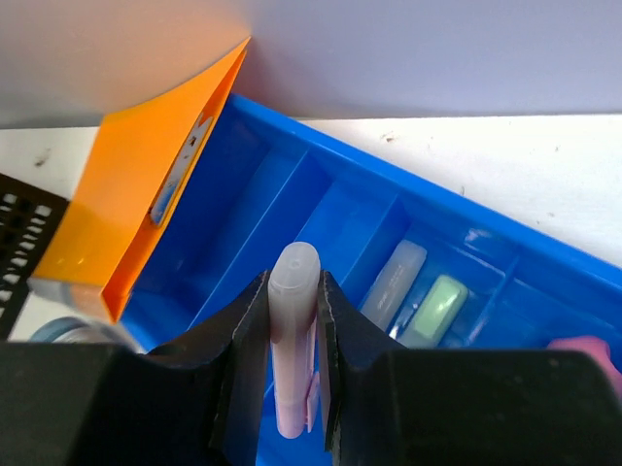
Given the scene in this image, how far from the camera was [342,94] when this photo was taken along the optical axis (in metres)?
0.344

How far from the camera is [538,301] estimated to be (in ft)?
0.837

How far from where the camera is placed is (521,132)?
11.80 inches

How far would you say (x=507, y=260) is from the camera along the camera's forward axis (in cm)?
24.2

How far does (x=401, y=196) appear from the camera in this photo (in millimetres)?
257

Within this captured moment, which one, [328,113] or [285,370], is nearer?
[285,370]

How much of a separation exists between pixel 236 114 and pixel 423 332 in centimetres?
23.1

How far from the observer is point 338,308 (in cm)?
10.5

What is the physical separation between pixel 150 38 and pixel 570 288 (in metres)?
0.362

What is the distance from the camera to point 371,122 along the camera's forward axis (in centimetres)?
35.3

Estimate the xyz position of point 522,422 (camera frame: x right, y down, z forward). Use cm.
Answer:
(1.7, 1.5, 3.0)

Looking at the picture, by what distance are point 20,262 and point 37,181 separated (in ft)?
0.474

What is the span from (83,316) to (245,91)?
304 millimetres

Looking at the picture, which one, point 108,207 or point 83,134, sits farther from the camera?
point 83,134

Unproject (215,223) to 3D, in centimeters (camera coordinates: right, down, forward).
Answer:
(-9.4, -1.5, 37.5)

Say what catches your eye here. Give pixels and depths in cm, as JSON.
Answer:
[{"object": "blue tray", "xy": [293, 185], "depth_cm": 30.4}, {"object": "orange folder", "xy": [137, 204], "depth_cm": 27.8}, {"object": "pale lilac marker", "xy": [293, 335], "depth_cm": 12.9}]

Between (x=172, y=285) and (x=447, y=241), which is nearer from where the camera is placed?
(x=447, y=241)

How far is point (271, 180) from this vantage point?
0.373 meters
